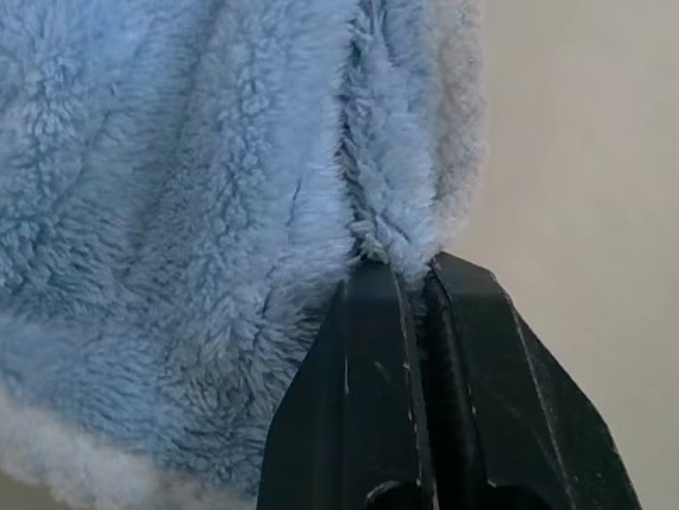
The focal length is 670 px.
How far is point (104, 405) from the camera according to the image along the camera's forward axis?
3.48 inches

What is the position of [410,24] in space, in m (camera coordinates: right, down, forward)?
(0.010, -0.032, 0.092)

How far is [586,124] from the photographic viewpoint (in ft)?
0.362

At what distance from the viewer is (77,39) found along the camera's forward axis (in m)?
0.095

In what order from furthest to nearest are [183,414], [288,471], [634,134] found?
[634,134], [183,414], [288,471]

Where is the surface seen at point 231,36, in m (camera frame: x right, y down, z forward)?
(-0.015, -0.030, 0.090)

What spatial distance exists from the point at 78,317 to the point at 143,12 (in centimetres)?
4.4

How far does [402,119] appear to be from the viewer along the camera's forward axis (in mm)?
92

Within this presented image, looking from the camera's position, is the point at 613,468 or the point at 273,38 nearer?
the point at 613,468

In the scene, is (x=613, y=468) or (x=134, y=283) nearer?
(x=613, y=468)

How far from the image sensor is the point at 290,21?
0.290 ft

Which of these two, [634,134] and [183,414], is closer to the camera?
[183,414]

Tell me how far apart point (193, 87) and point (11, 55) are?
2.8cm

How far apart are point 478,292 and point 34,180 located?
0.062 meters

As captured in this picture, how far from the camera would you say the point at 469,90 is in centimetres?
9.7

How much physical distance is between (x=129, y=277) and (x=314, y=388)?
0.037m

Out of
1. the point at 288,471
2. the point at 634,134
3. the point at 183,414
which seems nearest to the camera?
the point at 288,471

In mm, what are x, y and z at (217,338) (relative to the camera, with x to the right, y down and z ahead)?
(-15, 11, 87)

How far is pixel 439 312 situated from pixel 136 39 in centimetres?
5.8

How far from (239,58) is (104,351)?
0.141ft

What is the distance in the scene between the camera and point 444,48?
94 mm

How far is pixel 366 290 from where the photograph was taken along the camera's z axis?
77mm

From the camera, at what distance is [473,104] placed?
0.097 m
